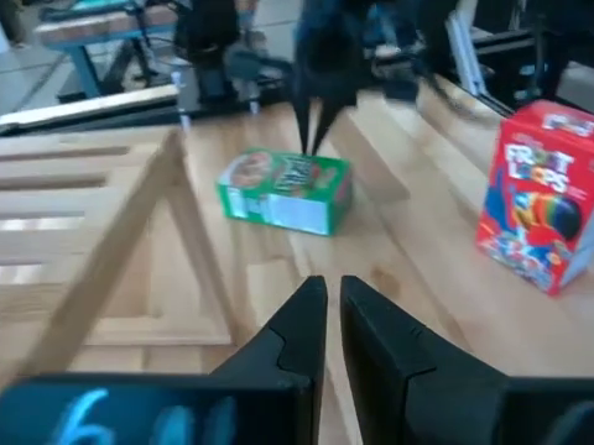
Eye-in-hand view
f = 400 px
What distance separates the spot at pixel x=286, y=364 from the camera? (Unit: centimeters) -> I'd estimate 6.0 centimeters.
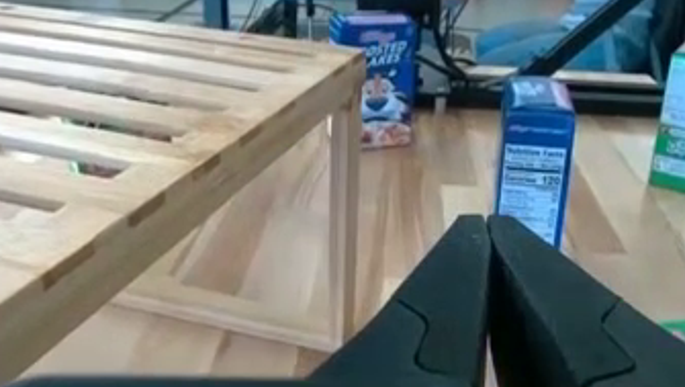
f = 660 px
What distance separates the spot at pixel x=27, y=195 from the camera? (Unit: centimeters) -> I'd estimate 17.4 centimeters.
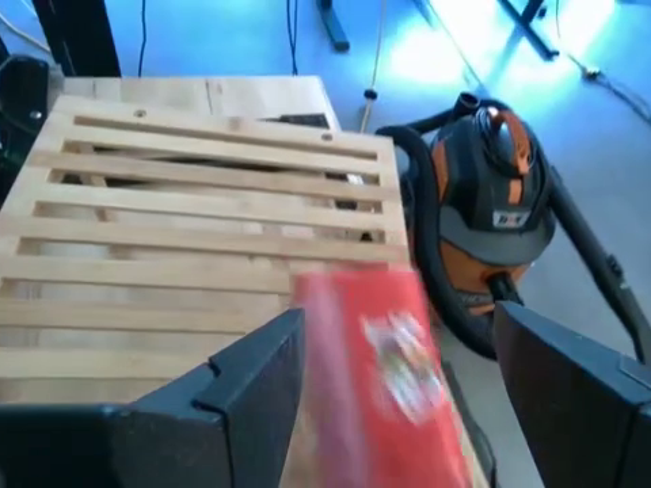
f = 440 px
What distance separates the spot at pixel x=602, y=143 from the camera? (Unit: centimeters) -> I'd estimate 222.6 centimeters.
